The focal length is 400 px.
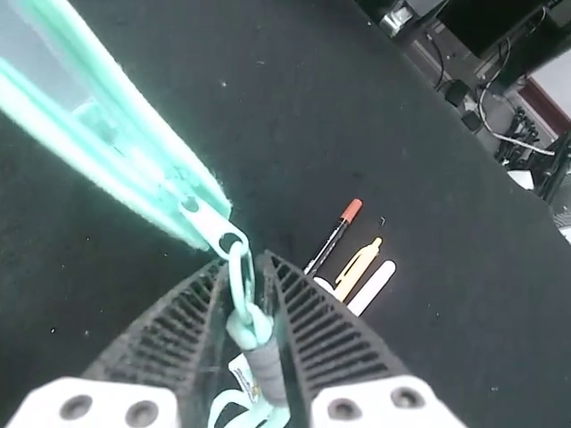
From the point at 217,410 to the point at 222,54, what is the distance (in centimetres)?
29.8

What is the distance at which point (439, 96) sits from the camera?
1.449 feet

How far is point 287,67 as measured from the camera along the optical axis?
39.3cm

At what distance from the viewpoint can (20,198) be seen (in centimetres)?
29.0

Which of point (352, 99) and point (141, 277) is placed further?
point (352, 99)

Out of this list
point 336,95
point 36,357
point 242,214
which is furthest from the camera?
point 336,95

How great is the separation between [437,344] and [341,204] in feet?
0.48

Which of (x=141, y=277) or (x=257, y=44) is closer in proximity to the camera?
(x=141, y=277)

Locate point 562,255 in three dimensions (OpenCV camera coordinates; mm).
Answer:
(296, 50, 427)

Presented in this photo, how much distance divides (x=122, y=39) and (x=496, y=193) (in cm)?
39.0

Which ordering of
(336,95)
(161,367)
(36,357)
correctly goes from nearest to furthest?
1. (161,367)
2. (36,357)
3. (336,95)

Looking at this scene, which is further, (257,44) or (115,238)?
(257,44)

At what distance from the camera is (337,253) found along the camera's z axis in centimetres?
35.2

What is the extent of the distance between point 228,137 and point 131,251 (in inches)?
4.92

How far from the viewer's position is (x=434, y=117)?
0.43 m

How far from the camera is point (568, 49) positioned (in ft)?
4.40

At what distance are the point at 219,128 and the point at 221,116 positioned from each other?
0.01 metres

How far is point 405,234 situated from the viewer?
0.38 m

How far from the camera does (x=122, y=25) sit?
1.159ft

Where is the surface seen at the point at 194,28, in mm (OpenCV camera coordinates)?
(-79, -165, 374)

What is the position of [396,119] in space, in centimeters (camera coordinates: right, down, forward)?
(11.8, -9.0, 41.5)

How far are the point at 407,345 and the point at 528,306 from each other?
14.3 centimetres

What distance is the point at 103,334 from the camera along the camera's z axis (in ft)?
0.92
